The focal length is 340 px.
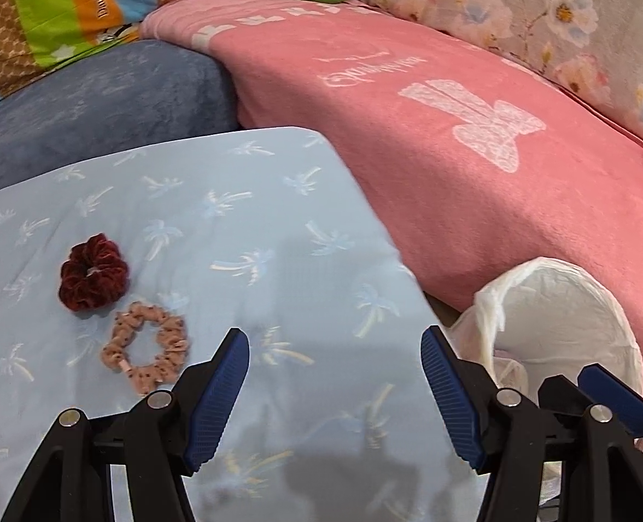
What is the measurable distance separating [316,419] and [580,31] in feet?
3.36

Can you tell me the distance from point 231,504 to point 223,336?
13.2 centimetres

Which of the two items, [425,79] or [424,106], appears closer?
[424,106]

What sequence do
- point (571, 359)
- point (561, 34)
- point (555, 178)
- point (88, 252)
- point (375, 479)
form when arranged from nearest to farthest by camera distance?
1. point (375, 479)
2. point (88, 252)
3. point (571, 359)
4. point (555, 178)
5. point (561, 34)

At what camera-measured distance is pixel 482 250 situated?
412 mm

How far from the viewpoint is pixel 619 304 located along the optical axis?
0.954 feet

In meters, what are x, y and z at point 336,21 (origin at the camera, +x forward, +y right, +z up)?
(0.690, 0.032, 0.602)

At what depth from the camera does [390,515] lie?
18.3 cm

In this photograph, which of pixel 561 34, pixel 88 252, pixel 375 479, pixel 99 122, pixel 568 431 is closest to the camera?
pixel 568 431

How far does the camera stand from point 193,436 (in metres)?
0.07

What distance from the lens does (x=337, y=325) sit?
273mm

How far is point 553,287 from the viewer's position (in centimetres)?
34.4

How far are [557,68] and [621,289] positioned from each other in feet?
2.42

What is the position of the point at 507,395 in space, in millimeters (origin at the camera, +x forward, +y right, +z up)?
(75, 49, -37)

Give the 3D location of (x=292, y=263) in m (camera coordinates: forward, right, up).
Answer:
(0.306, -0.026, -0.002)

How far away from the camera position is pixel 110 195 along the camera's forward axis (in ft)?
1.08

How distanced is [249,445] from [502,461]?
0.640ft

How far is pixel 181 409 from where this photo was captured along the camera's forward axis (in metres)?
0.08

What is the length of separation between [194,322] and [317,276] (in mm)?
115

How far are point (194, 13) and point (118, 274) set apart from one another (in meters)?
0.79

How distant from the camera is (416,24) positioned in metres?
0.83

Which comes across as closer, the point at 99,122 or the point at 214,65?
the point at 99,122

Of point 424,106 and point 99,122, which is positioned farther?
point 99,122
